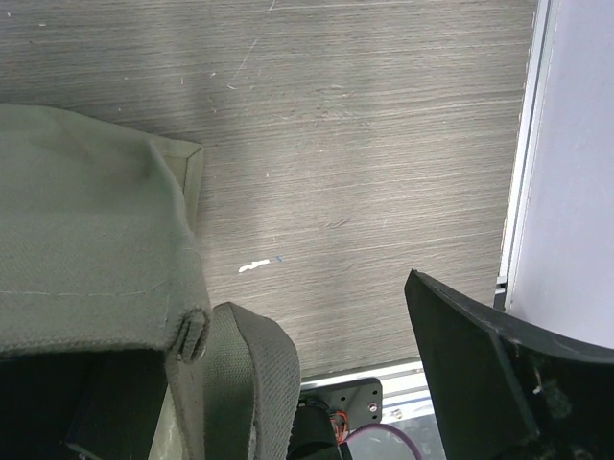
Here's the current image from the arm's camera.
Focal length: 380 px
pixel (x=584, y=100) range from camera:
14.2 inches.
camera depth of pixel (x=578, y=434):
2.5 inches.
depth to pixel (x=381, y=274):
16.2 inches.
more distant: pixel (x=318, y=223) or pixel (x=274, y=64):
Pixel (x=318, y=223).
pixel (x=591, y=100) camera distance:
13.9 inches.
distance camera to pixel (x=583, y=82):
14.1 inches.
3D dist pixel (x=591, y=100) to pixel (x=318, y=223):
11.2 inches.
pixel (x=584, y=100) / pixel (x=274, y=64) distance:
11.8 inches.
